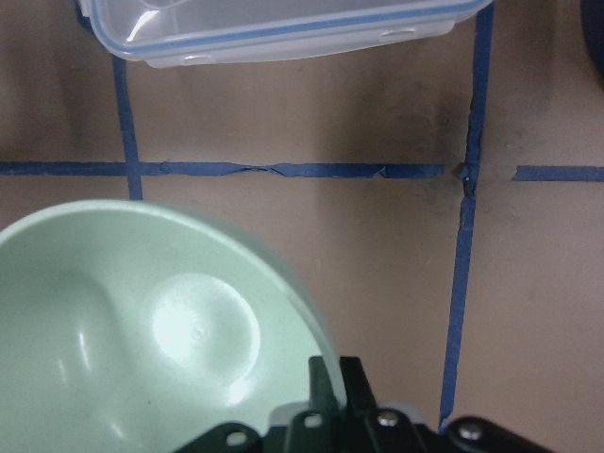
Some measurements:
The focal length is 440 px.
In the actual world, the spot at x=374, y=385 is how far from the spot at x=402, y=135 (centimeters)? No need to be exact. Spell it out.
Nineteen centimetres
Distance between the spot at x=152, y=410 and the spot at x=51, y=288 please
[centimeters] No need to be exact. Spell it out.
Seven centimetres
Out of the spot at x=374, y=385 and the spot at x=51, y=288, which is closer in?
The spot at x=51, y=288
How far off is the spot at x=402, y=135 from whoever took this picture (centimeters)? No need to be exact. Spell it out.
Twenty-nine centimetres
